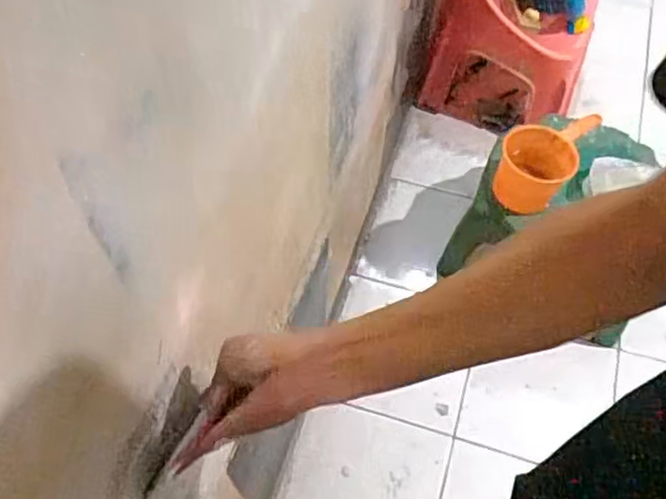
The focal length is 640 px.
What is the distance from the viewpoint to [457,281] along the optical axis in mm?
447

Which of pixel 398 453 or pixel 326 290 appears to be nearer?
pixel 398 453

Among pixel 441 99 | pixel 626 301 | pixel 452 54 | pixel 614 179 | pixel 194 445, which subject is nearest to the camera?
pixel 626 301

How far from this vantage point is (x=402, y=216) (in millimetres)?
1557

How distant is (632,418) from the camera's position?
632 millimetres

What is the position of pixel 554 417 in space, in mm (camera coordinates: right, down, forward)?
(423, 322, 1228)

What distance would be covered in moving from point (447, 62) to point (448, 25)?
0.13m

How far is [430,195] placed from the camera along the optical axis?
1.57 metres

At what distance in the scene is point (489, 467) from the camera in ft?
4.00

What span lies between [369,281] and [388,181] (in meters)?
0.29

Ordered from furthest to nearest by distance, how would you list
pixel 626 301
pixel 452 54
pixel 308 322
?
pixel 452 54
pixel 308 322
pixel 626 301

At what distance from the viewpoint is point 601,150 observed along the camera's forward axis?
1335 millimetres

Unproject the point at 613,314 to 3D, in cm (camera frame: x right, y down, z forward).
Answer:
(17.8, 4.1, 40.8)

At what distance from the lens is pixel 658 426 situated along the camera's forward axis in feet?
1.94

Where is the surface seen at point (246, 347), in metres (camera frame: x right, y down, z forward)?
(-0.062, 0.070, 0.459)

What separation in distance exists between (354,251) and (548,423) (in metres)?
0.51

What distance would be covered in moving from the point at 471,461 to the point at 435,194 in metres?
0.64

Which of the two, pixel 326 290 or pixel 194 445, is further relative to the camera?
pixel 326 290

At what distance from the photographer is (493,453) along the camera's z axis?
1227mm

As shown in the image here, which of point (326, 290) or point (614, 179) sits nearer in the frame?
point (614, 179)

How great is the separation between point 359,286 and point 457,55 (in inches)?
23.44

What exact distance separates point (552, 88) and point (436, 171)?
328mm

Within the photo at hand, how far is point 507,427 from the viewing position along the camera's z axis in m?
1.24
